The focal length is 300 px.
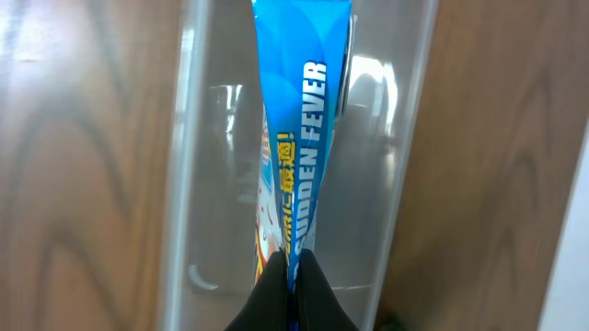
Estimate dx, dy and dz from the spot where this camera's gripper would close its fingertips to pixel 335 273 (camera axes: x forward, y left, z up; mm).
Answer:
(209, -45, -77)

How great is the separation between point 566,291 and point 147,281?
1.675 ft

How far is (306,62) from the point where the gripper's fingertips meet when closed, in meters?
0.06

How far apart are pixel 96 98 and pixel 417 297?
376 mm

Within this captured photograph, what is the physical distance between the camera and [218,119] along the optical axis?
0.794 ft

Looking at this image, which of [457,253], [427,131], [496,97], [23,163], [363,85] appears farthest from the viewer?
[457,253]

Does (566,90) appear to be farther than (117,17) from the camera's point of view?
Yes

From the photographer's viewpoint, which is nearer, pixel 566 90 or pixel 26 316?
pixel 26 316

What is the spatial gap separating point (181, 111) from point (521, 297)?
49.1 cm

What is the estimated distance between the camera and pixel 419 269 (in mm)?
339

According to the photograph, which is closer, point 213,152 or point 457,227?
point 213,152

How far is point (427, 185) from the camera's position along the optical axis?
32.1cm

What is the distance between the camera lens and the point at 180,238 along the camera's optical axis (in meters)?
0.25

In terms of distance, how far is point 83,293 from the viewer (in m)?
0.23

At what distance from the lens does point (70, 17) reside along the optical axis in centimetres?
20.1

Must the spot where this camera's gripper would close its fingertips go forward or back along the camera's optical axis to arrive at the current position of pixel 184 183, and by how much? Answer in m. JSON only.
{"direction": "forward", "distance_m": 0.148}

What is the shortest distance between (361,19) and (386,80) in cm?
5.9

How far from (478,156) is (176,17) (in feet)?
1.10

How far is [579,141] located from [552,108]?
7.2 centimetres

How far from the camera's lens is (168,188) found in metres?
0.24

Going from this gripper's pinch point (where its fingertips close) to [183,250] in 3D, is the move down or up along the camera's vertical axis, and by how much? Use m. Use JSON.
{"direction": "down", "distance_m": 0.038}

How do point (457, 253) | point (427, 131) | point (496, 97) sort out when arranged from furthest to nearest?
1. point (457, 253)
2. point (496, 97)
3. point (427, 131)

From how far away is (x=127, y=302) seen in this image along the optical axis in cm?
24.5

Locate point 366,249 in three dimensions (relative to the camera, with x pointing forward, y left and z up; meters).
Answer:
(0.311, -0.078, -0.089)

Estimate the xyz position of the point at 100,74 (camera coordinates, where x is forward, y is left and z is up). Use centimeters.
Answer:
(21.1, 13.7, 6.4)

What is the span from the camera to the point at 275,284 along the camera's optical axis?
0.07 m

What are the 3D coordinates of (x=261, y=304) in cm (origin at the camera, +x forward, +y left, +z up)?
(6.1, 0.6, -2.9)
